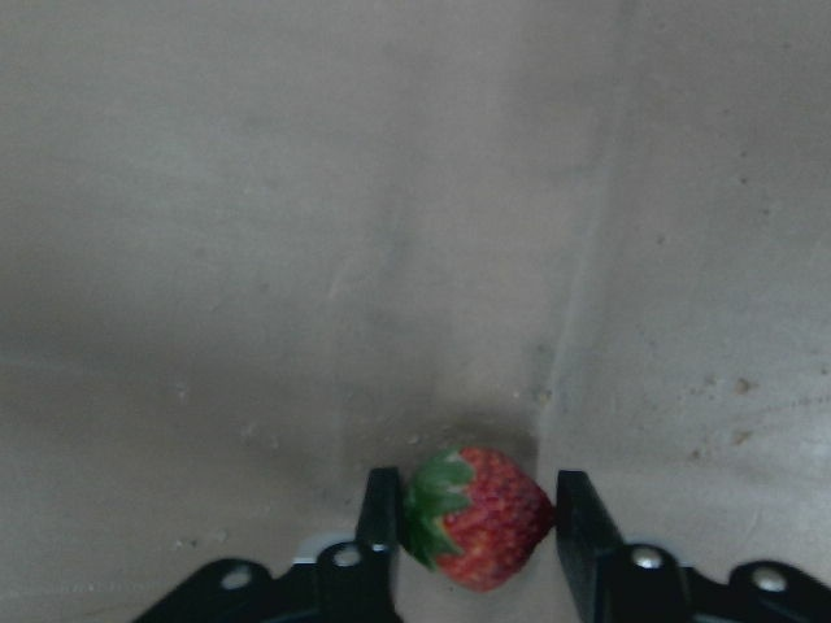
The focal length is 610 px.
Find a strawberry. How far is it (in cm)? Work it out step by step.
Position in the image: (478, 518)
Opposite edges: (415, 474), (527, 558)
Size in pixels = sqrt((527 - 415)^2 + (558 - 474)^2) = 140 px
True size ≈ 3.2 cm
Distance from the camera = focal length * true size / size in pixels = 610 * 3.2 / 140 = 13.9 cm
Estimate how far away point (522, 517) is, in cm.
13.7
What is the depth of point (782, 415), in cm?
16.0
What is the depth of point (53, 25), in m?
0.125
